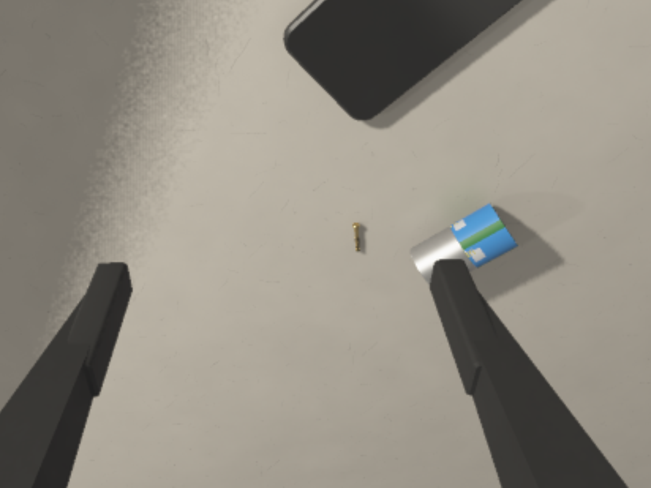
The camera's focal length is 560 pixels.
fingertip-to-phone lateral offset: right by 0.07 m
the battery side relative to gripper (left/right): right
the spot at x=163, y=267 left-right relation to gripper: left
